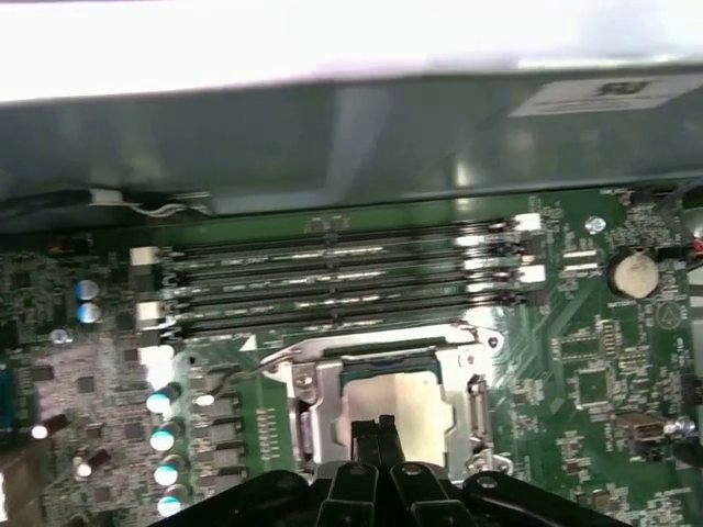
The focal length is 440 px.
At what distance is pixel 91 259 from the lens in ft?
0.568

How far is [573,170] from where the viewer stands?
0.152 meters

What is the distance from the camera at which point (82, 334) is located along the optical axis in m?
0.173

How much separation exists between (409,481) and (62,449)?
0.484 feet

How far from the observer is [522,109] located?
3.19 inches

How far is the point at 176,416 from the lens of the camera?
0.579 ft

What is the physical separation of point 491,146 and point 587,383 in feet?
0.452

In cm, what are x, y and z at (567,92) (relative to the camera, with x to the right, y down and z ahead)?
(3.7, -3.0, 7.4)

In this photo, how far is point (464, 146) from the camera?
105 mm

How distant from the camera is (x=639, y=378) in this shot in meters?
0.196

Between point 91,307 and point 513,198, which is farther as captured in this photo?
point 513,198

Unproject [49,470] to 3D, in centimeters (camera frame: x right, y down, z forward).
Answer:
(-11.9, 8.0, 17.1)

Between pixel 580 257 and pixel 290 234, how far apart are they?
5.03 inches

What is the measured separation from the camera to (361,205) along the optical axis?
0.586ft

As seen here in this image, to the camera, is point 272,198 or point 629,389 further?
point 629,389

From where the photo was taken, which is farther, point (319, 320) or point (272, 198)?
point (319, 320)

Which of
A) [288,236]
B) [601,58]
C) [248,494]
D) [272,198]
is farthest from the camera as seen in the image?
[288,236]

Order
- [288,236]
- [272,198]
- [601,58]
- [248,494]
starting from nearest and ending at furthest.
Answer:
[601,58] → [248,494] → [272,198] → [288,236]

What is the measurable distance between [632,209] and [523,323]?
72mm

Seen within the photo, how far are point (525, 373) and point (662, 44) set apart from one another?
0.503 feet

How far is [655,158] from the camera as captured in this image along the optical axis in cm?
14.5

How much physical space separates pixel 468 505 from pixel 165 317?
0.394ft

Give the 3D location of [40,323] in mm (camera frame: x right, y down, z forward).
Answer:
(-123, 22, 172)
